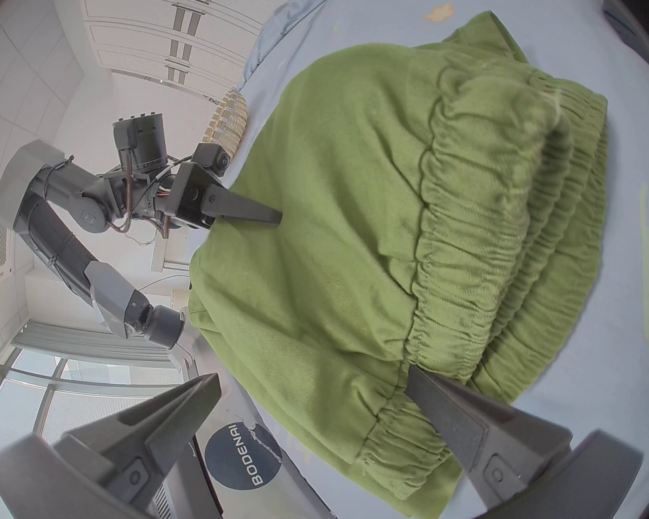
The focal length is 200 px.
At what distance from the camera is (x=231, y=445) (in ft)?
0.487

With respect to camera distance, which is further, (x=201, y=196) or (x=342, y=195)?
(x=201, y=196)

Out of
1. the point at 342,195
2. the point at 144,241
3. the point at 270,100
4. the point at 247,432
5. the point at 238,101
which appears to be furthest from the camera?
the point at 144,241

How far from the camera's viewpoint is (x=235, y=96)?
1.277ft

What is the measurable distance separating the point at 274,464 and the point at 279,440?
2.5 centimetres

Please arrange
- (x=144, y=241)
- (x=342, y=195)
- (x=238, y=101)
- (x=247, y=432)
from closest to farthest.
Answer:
(x=342, y=195) → (x=247, y=432) → (x=238, y=101) → (x=144, y=241)

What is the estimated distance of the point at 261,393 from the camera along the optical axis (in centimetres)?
12.0

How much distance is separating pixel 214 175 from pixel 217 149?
0.031m

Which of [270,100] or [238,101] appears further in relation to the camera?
[238,101]

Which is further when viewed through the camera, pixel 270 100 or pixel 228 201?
pixel 270 100

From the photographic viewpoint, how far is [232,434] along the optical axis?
6.37 inches

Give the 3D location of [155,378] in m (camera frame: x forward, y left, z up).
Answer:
(1.942, 2.285, -1.586)

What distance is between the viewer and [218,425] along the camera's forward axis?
172mm

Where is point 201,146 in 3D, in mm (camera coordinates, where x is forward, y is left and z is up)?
(189, 133, 129)

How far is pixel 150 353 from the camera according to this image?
86.78 inches

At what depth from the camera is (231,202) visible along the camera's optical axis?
16.7 cm

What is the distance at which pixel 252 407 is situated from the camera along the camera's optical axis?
202 mm

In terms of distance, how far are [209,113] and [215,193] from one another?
2.687m

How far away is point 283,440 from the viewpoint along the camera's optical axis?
15.4cm

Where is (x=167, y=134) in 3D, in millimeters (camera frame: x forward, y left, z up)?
(1827, 1827, 1549)

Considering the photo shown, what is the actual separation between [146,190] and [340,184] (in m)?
0.213

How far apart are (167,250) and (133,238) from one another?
0.566 metres

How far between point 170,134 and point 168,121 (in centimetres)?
17.7
